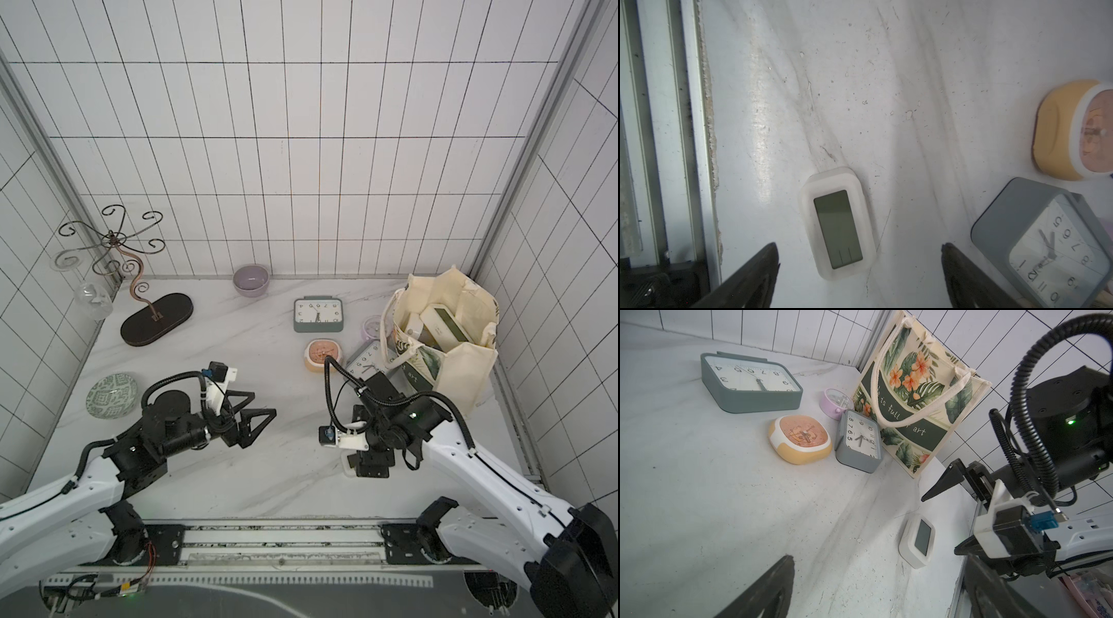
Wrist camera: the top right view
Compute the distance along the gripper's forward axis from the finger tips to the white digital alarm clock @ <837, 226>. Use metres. ~0.041 metres
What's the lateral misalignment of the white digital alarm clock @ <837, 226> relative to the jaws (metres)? 0.020 metres to the left
